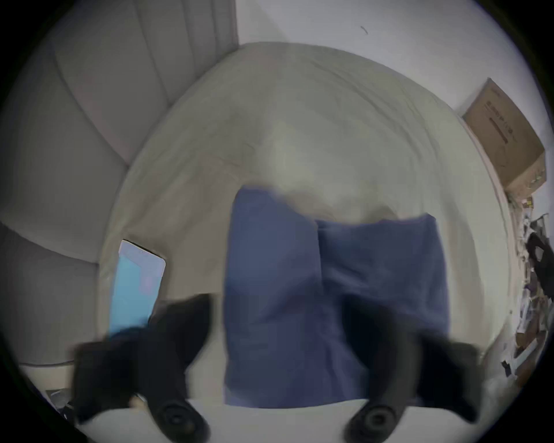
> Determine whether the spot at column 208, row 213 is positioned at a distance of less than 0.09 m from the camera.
no
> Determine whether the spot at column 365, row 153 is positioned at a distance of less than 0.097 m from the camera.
no
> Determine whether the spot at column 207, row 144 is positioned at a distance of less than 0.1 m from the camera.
no
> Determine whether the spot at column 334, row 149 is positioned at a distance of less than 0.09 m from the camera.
no
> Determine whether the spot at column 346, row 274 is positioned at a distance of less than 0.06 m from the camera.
no
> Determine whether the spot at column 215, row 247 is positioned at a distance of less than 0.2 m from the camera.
yes
